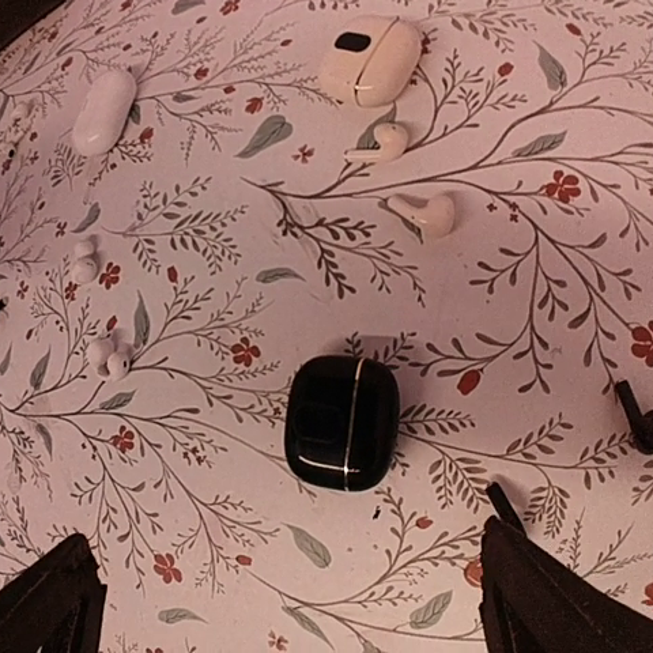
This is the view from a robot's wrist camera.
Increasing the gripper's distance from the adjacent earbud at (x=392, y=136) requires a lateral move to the left.
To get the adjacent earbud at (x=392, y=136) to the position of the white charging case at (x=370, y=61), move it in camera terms 9 mm to the left, 37 mm up and 4 mm back.
